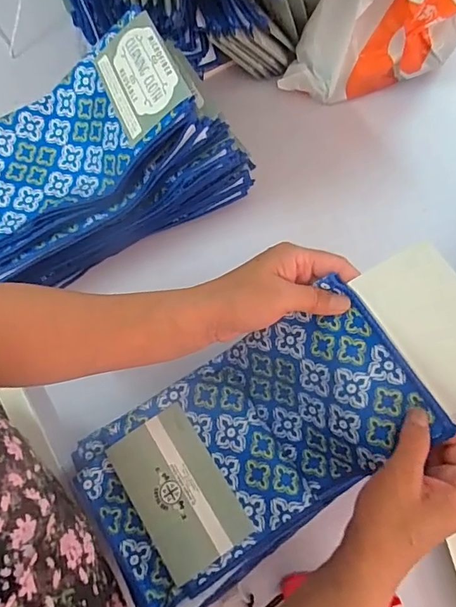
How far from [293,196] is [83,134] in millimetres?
296

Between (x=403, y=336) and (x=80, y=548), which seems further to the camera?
(x=403, y=336)

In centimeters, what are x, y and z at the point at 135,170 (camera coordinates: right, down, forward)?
(-9.1, -13.1, 45.7)

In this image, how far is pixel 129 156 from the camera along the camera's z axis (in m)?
0.446

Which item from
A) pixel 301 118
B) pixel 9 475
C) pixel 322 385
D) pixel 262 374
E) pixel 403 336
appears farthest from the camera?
pixel 301 118

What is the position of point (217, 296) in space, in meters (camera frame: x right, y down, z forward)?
(-0.008, -0.006, 0.352)

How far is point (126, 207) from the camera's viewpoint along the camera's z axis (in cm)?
48.3

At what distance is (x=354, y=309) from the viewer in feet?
1.186

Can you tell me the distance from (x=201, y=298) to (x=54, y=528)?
0.171m

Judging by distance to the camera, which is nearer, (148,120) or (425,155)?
(148,120)

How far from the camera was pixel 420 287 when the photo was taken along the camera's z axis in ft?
1.051

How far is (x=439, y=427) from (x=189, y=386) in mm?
202

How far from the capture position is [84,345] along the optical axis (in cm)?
36.2

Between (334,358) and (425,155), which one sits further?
(425,155)

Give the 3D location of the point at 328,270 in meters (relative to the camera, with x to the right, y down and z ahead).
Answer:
(0.076, -0.026, 0.361)

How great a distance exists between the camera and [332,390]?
38.1 centimetres

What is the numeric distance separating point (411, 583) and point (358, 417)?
0.651ft

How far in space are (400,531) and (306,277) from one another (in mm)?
182

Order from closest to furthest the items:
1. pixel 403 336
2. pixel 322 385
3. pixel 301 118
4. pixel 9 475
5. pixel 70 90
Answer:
pixel 9 475, pixel 403 336, pixel 322 385, pixel 70 90, pixel 301 118

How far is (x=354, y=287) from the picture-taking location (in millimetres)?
354

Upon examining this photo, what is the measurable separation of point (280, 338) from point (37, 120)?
0.349m

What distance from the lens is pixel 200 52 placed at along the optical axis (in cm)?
54.2

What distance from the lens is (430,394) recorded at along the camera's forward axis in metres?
0.353
